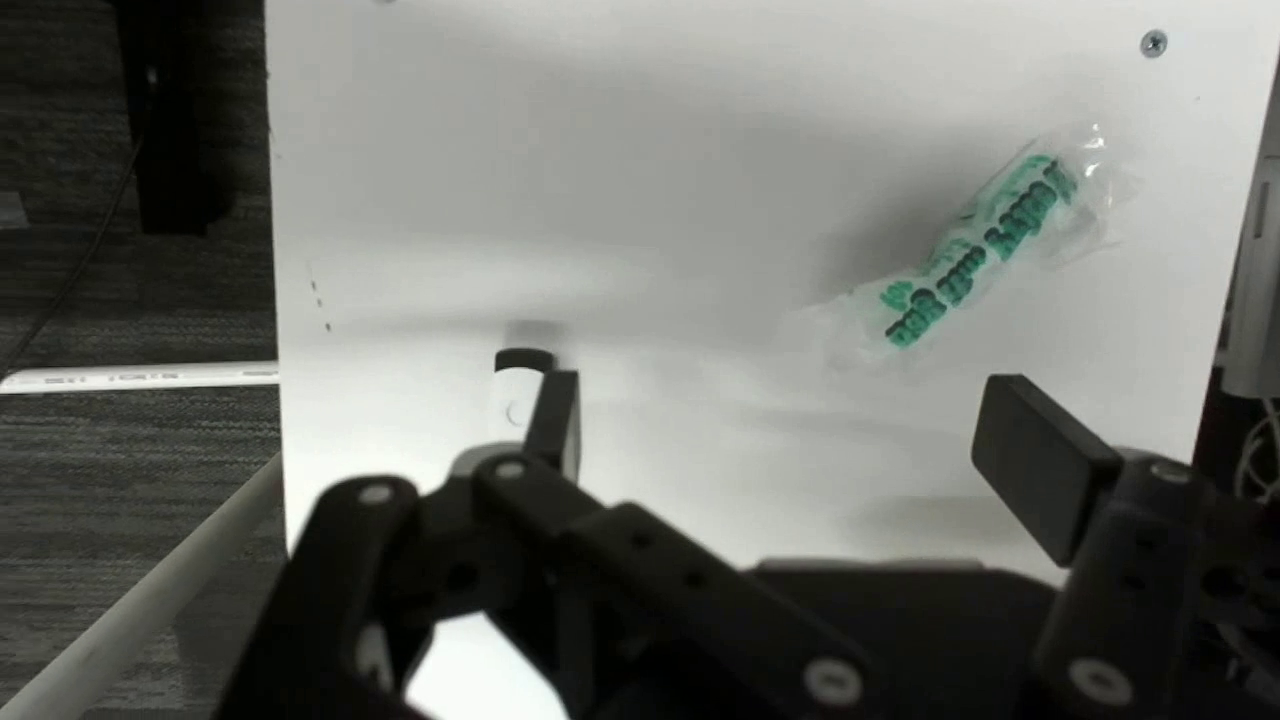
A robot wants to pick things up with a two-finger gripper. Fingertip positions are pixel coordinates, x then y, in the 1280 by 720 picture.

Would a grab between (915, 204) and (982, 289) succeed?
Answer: Yes

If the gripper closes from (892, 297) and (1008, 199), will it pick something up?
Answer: No

